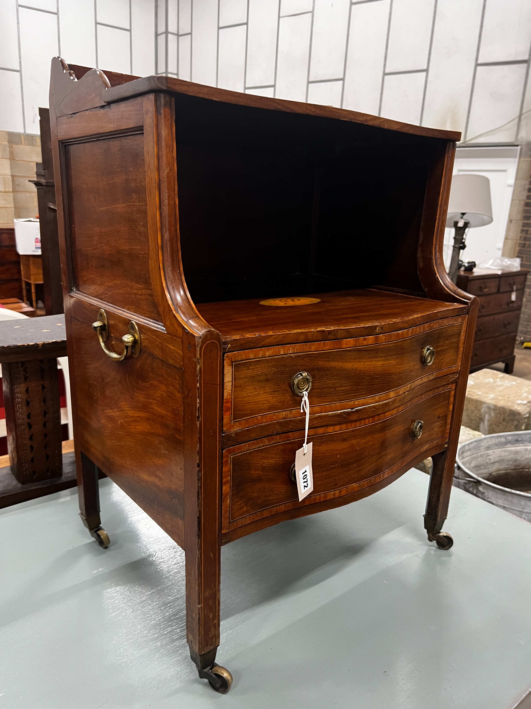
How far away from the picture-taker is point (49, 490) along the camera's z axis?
1684 mm

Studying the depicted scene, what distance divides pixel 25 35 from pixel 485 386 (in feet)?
21.0

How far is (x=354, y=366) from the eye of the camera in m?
1.11

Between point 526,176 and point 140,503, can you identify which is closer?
point 140,503

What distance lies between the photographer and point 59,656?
108 centimetres

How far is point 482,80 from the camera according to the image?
4.38 metres

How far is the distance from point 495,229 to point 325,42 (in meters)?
2.60

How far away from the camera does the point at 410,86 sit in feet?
15.8

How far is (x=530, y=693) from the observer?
106 centimetres

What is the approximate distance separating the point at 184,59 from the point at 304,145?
6413 mm

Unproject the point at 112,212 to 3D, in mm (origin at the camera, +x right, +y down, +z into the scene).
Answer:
(-324, -301, 1104)

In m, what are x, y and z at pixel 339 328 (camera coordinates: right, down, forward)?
(0.15, -0.05, 1.06)

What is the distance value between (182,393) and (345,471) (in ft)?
1.46

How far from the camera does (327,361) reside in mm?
1070

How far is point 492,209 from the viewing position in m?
4.89

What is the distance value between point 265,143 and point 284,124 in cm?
28

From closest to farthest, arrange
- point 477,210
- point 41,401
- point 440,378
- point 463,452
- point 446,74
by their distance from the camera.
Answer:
point 440,378 → point 41,401 → point 463,452 → point 477,210 → point 446,74

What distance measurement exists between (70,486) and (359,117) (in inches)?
55.4

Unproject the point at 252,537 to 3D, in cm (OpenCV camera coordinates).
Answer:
(-4, 54, 153)

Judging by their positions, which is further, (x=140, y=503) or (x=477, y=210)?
(x=477, y=210)

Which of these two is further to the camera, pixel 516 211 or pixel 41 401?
pixel 516 211

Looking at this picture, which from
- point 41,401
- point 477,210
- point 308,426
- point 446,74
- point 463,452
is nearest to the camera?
point 308,426

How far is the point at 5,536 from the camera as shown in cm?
146
